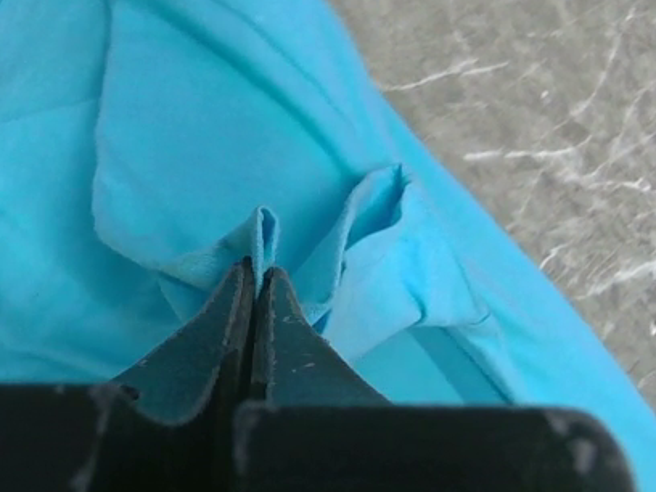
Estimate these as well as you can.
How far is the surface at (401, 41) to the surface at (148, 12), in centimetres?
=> Estimated: 12.5 cm.
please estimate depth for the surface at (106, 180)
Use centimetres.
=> 21.4 cm.
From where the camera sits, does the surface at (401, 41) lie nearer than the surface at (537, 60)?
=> yes
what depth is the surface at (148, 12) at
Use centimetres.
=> That's 22.4 cm.
